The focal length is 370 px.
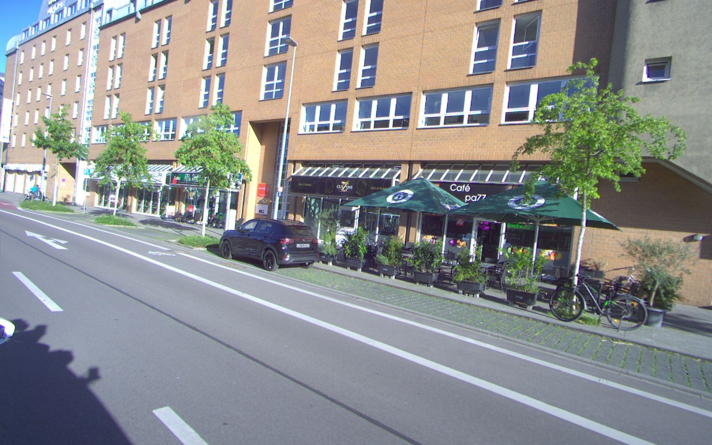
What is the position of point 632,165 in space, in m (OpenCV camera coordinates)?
(6.16, -1.44, 8.19)

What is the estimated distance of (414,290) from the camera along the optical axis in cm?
1029

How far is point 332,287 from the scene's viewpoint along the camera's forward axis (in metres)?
9.87

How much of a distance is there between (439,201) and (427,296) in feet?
11.2

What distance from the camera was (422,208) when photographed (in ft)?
37.6

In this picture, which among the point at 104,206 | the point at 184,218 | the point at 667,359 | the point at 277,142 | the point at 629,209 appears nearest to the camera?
the point at 667,359

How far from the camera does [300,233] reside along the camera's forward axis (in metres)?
11.8

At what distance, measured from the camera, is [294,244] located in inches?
453

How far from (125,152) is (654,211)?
26.2m

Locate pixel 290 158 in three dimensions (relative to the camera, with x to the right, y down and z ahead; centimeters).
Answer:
(-411, -433, 2225)

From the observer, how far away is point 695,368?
607 cm

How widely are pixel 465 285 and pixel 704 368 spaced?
16.2 ft

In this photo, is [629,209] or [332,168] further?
[332,168]

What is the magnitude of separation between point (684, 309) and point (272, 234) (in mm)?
13277

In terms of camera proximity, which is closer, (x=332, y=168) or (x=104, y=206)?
(x=332, y=168)

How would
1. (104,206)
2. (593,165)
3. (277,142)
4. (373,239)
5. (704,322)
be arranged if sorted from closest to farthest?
(593,165) < (704,322) < (373,239) < (277,142) < (104,206)

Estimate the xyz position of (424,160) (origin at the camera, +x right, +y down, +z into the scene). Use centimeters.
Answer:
(322, -332, 1753)

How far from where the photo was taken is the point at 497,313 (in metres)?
8.80

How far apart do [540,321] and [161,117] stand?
3191cm

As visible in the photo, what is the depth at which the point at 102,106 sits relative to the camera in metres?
36.1

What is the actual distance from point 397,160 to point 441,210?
25.5 feet

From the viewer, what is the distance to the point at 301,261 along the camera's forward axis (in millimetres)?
11739

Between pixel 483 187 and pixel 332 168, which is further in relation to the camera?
pixel 332 168
